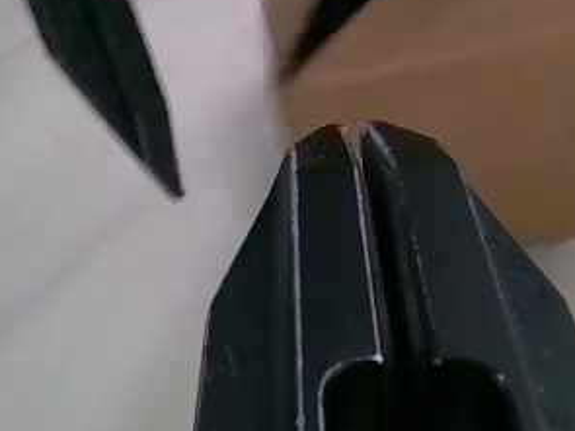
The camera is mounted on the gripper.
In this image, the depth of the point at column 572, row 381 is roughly 63 mm.
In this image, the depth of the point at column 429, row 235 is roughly 70 mm.
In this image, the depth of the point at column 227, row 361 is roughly 65 mm.
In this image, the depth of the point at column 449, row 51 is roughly 131 mm.
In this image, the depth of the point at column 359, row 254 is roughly 69 mm.
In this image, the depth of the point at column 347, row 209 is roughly 73 mm.
